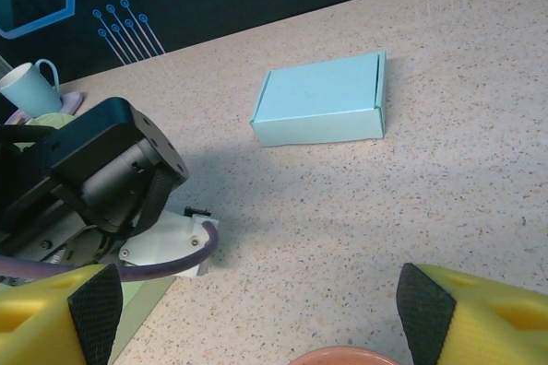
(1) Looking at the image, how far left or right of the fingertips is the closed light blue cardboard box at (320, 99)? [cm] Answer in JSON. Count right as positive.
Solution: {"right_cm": 7.4}
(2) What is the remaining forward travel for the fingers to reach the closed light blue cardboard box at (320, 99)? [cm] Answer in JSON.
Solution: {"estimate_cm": 33.2}
